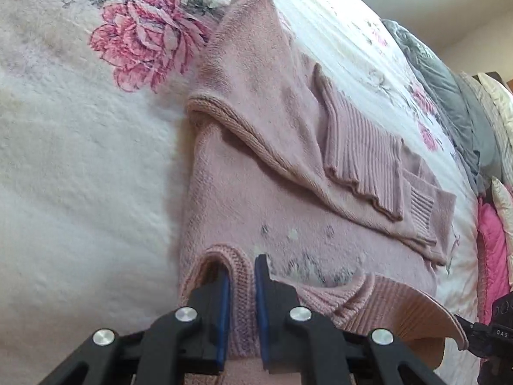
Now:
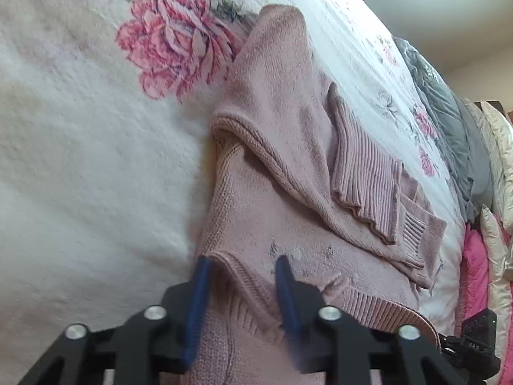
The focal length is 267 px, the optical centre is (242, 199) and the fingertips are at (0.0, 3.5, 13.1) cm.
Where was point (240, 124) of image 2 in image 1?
[212, 104]
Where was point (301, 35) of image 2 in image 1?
[272, 18]
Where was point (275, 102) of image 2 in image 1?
[251, 83]
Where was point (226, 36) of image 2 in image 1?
[198, 28]
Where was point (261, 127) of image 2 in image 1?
[236, 107]
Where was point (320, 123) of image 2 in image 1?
[306, 101]
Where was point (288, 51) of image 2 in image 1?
[259, 33]
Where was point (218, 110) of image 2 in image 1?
[190, 93]
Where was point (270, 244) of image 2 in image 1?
[261, 224]
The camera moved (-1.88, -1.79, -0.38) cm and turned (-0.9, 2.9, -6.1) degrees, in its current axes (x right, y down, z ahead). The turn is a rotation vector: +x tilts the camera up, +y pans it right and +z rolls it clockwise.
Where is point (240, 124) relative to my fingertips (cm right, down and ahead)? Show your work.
In image 1: (212, 104)
Lens distortion: small
With the camera's turn undone = (212, 104) rotated by (0.9, -2.9, 6.1) degrees = (209, 95)
Disparity in x = 209 - 240 = -31 px
Pixels from centre = 209 - 242 = -33 px
Depth = (focal length × move right - pixels from centre × move ahead) / disparity = (267 × (-1.88) - (-33) × (-0.38)) / (-31) = (-501.96 - 12.54) / (-31) = -514.5 / (-31) = 16.6 cm
Right of the camera = (x - centre x) × depth / focal length = (240 - 242) × 16.6 / 267 = -0.1 cm
Down from the camera = (y - centre y) × depth / focal length = (124 - 199) × 16.6 / 267 = -4.7 cm
Offset = (right, down, depth) - fingertips = (-0.1, -4.7, 16.6) - (0.0, 3.5, 13.1) = (-0.1, -8.2, 3.5) cm
Between the fingers? no
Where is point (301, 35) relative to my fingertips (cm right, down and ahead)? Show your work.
In image 1: (272, 18)
Lens distortion: significant, but it mostly cancels in the depth
With the camera's turn undone = (272, 18) rotated by (0.9, -2.9, 6.1) degrees = (278, 17)
Disparity in x = 278 - 301 = -23 px
Pixels from centre = 278 - 242 = 36 px
Depth = (focal length × move right - pixels from centre × move ahead) / disparity = (267 × (-1.88) - 36 × (-0.38)) / (-23) = (-501.96 - (-13.68)) / (-23) = -488.28 / (-23) = 21.2 cm
Right of the camera ≈ 5.5 cm
Down from the camera ≈ -15.4 cm
Offset = (right, down, depth) - fingertips = (5.5, -15.4, 21.2) - (0.0, 3.5, 13.1) = (5.5, -18.9, 8.1) cm
Between the fingers? no
